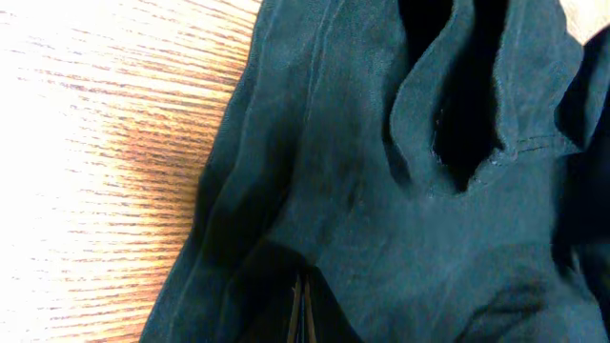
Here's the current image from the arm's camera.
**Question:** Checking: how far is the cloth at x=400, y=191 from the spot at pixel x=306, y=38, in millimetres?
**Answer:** Roughly 71 mm in a straight line.

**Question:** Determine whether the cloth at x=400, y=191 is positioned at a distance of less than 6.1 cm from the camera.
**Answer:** Nope.

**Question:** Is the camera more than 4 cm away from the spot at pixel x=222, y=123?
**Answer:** Yep.

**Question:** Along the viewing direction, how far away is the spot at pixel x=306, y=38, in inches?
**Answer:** Looks like 3.7 in.

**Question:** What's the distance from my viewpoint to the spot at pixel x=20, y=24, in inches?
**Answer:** Depth: 2.4 in.

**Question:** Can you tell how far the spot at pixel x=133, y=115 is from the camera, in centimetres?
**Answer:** Roughly 7.5 cm from the viewpoint.

